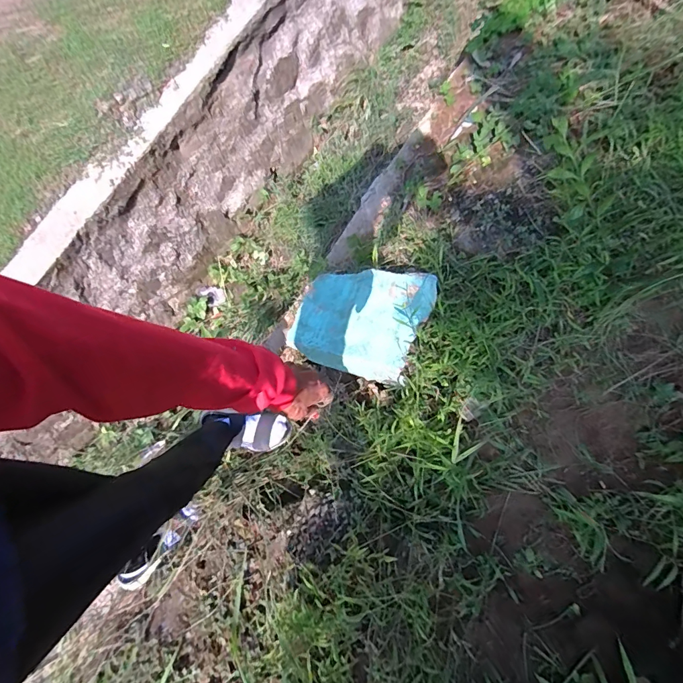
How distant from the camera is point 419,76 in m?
2.451

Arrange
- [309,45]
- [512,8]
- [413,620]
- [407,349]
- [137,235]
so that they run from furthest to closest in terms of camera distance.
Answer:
1. [309,45]
2. [137,235]
3. [512,8]
4. [407,349]
5. [413,620]

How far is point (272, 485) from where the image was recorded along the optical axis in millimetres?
877

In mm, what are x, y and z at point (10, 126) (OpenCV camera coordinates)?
(-1362, -884, 1635)

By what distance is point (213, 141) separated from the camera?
189.5 centimetres

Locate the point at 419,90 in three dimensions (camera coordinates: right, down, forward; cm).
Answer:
(47.7, -153.1, 242.8)

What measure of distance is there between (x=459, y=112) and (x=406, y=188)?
12.94 inches

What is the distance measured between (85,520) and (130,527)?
0.052m

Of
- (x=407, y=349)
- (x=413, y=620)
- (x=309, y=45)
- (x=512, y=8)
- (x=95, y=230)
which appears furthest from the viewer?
(x=309, y=45)

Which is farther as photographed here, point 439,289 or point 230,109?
point 230,109

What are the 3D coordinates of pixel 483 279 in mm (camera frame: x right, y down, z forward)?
(302, -132, 846)

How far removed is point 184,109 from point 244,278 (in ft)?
2.789

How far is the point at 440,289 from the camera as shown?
2.807 feet

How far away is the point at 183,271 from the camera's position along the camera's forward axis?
2101 mm

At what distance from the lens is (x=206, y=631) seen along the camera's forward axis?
744mm

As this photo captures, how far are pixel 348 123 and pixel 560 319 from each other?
6.953 feet

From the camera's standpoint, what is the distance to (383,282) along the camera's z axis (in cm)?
88.2

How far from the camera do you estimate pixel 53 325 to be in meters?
0.210

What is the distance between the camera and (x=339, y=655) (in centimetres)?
58.7

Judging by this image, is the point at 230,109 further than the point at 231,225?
No

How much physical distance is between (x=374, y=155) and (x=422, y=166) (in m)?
1.253

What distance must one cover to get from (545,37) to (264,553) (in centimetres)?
148.7

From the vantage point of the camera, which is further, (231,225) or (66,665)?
(231,225)
